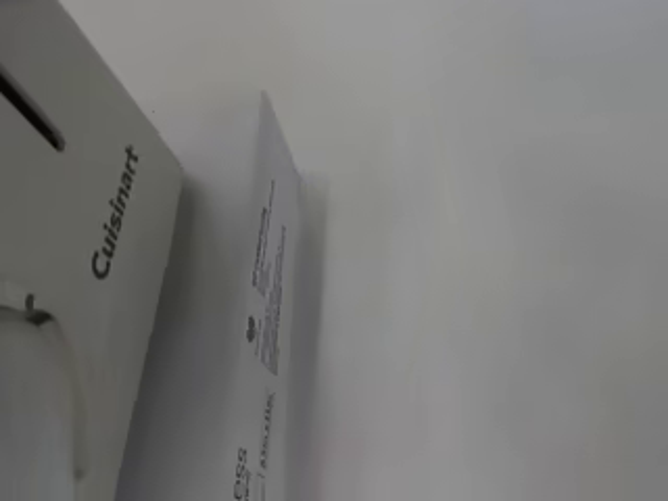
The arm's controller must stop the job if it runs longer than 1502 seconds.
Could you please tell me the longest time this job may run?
1502 seconds
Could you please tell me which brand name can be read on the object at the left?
It reads Cuisinart.
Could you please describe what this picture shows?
A pale, boxy object with dark lettering stands at the left beside a narrow white panel with small printed text, against a plain pale background.
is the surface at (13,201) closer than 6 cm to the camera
No.
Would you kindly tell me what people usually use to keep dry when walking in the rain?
An umbrella or a raincoat
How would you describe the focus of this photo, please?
Soft and somewhat blurry
